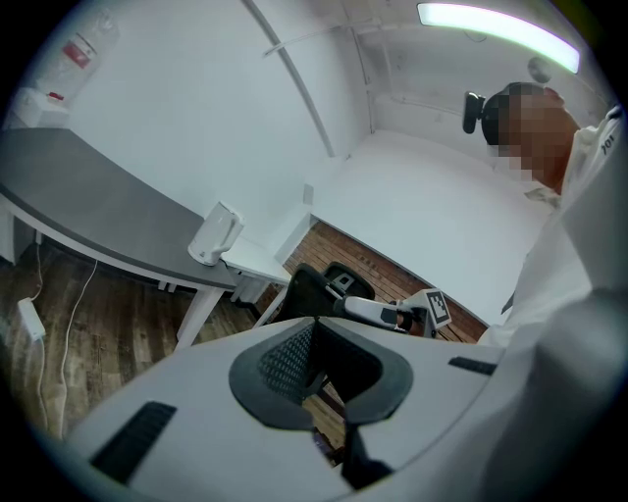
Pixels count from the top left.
1. distance from camera to the spot at pixel (312, 118)? A rough figure will do.
1.2 m
2. What distance is the spot at pixel (340, 186) from the camera at? A rough figure will do.
1.6 m
3. Any idea how far the spot at pixel (312, 118) is from the spot at pixel (340, 186)? A rough figure will do.
0.8 m
